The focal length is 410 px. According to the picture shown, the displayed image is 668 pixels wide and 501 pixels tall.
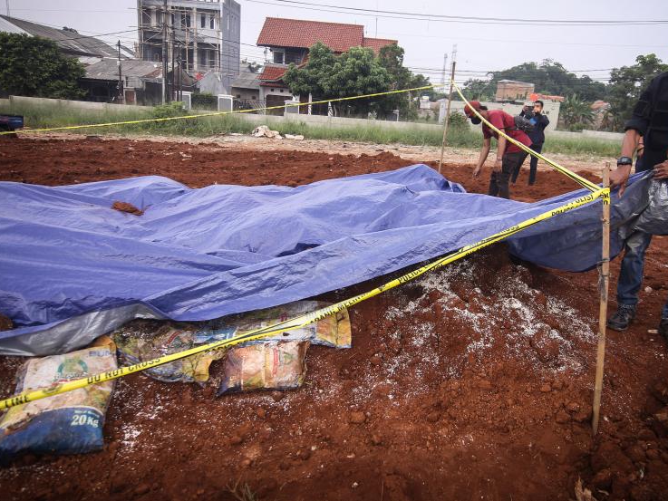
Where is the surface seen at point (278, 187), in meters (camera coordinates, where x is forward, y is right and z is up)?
(4.19, -0.56, 0.64)

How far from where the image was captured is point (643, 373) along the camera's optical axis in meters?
2.18

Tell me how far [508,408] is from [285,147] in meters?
11.3

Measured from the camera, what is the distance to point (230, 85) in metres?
29.7

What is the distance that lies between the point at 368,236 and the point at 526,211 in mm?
901

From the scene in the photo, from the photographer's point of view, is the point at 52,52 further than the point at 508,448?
Yes

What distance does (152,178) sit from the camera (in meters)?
4.38

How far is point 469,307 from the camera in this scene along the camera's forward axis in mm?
2508

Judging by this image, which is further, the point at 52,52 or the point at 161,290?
the point at 52,52

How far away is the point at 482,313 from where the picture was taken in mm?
2497

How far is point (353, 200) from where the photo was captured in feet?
10.3

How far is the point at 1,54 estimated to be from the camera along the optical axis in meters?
21.4

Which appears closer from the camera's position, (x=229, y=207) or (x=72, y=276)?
(x=72, y=276)

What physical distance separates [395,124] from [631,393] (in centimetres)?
1567

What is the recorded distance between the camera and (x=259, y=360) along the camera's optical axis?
209cm

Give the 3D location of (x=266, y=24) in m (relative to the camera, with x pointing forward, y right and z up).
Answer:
(27.14, -4.38, 14.84)

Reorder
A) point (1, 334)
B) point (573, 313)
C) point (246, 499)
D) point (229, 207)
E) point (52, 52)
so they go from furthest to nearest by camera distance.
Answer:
1. point (52, 52)
2. point (229, 207)
3. point (573, 313)
4. point (1, 334)
5. point (246, 499)

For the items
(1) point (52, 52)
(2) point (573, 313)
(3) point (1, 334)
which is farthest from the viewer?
(1) point (52, 52)

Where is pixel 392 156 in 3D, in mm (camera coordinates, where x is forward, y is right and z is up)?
(9580, 1353, 2191)

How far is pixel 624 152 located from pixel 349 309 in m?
1.88

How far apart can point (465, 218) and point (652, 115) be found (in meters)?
1.21

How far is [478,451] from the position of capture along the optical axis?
5.84 ft

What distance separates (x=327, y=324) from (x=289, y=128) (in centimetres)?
1379
